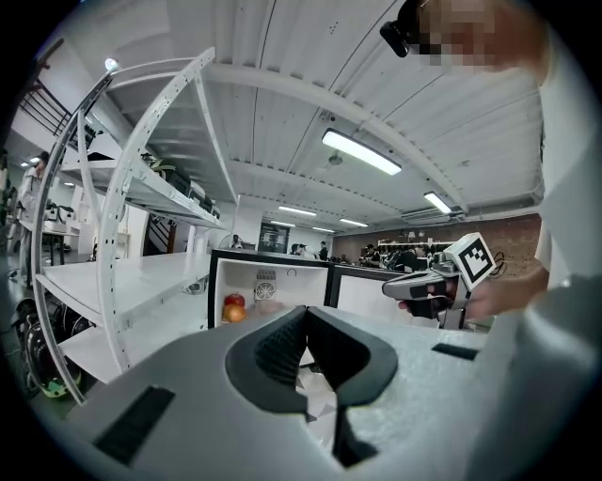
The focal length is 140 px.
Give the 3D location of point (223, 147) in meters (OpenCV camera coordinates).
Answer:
(-1.364, -1.566, 2.026)

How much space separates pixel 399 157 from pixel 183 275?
2.91 meters

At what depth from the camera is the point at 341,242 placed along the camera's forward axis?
16.084 feet

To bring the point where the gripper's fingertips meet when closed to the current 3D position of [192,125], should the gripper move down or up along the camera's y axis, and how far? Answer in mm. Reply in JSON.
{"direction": "up", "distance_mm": 648}

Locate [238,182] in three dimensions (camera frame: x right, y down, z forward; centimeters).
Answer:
(-178.4, -155.6, 362.4)

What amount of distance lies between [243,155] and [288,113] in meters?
1.39

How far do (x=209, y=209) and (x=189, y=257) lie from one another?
597 millimetres

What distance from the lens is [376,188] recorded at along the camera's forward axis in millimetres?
2936

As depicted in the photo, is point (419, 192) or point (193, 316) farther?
point (419, 192)

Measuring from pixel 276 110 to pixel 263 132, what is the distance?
0.48 metres

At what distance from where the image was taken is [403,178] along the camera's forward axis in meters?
2.29

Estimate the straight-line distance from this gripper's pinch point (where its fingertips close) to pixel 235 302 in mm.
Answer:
525

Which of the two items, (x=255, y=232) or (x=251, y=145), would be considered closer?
(x=251, y=145)

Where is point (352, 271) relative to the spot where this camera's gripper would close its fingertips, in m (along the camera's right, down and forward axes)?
(0.158, 0.059, 0.342)

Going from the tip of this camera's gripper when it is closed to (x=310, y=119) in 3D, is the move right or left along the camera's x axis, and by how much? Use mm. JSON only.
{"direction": "right", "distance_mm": 100}

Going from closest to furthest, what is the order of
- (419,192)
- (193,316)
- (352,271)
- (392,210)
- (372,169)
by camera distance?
1. (352,271)
2. (193,316)
3. (372,169)
4. (419,192)
5. (392,210)

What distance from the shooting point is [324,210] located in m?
4.70

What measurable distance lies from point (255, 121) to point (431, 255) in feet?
15.84

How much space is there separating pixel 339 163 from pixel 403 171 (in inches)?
54.16

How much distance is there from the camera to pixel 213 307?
365 mm

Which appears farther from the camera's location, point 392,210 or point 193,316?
point 392,210

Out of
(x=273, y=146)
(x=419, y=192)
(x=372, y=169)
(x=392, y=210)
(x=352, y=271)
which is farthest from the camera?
(x=392, y=210)

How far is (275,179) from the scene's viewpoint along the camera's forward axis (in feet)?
9.72

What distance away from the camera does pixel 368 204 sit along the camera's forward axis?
12.019 feet

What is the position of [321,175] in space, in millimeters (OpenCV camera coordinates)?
(401, -1346, 2859)

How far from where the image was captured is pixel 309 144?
197.1cm

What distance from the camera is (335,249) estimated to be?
16.256ft
